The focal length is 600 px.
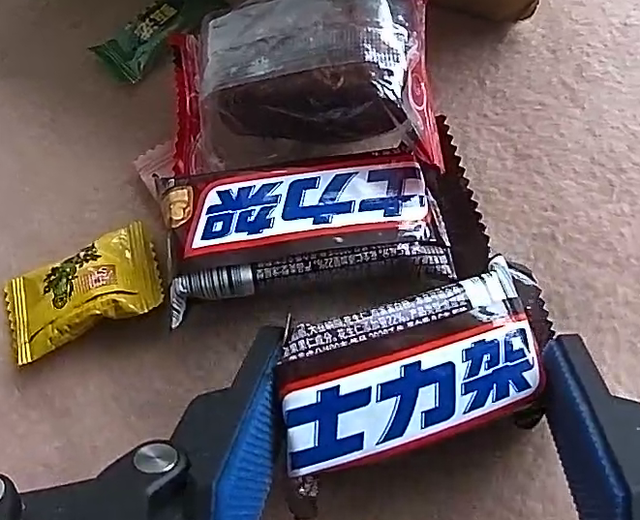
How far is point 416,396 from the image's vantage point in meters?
0.108

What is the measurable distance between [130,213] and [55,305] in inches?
1.35

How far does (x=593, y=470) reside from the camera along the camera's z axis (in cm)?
8.1

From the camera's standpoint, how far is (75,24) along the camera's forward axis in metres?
0.198

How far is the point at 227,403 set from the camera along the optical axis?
0.323ft

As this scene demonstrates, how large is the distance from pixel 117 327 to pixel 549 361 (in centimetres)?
10.4

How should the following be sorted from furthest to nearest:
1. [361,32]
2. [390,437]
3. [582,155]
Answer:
[582,155] → [361,32] → [390,437]

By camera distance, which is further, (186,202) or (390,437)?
(186,202)

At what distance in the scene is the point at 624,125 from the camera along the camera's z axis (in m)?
0.150

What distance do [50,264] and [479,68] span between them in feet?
0.441

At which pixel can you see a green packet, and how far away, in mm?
(151, 28), 184 mm

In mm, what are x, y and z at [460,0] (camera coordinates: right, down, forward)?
(41, -79, 166)

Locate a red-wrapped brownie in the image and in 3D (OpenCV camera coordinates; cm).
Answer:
[303,60], at (-0.4, -4.5, 12.9)

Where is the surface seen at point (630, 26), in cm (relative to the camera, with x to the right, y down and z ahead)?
(9.9, -7.4, 16.2)

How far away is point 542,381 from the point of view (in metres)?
0.111

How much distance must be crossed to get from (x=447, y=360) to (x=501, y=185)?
0.059 meters

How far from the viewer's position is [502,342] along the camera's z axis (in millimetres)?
111

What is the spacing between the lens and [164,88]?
0.583ft

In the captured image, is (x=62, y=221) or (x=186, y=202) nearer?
(x=186, y=202)

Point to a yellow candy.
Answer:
(80,290)
